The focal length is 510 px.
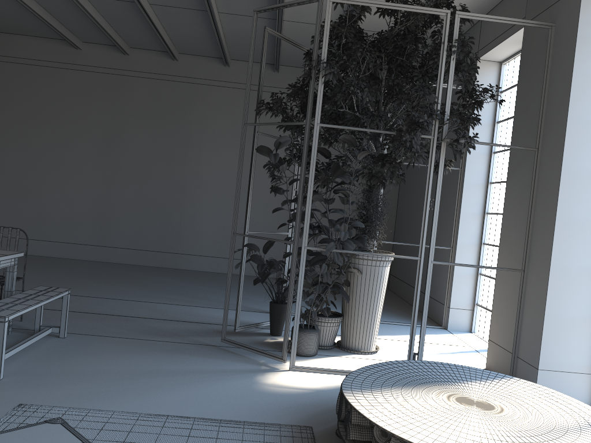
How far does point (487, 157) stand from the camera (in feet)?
23.2

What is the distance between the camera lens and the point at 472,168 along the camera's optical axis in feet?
23.2

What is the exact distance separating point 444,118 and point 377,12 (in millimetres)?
1433

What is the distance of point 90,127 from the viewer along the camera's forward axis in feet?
33.5

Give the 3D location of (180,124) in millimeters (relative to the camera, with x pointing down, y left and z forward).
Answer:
(-1947, 2308, 10309)

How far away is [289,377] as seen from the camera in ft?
14.7

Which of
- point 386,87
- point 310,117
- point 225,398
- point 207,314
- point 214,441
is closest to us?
point 214,441

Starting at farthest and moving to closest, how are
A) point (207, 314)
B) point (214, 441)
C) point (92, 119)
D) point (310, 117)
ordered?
point (92, 119)
point (207, 314)
point (310, 117)
point (214, 441)

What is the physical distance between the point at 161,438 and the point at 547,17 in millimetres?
4886

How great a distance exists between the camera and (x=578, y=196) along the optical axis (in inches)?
172

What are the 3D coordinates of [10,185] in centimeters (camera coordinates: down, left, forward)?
(-72, 567, 1017)

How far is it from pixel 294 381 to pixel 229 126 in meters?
6.95

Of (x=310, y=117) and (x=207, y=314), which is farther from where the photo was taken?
(x=207, y=314)

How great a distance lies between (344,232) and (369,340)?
5.17 feet

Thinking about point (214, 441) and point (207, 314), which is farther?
point (207, 314)

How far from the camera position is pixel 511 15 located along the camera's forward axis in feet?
20.0

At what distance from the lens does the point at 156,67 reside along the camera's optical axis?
33.6 ft

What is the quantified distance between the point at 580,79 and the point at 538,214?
1202mm

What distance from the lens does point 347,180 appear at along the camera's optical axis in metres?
4.57

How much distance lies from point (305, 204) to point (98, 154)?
667 centimetres

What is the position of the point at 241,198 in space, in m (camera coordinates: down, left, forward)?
(-0.48, 1.10, 10.42)

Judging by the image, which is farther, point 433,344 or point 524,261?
point 433,344

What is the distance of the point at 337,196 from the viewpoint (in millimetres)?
10522
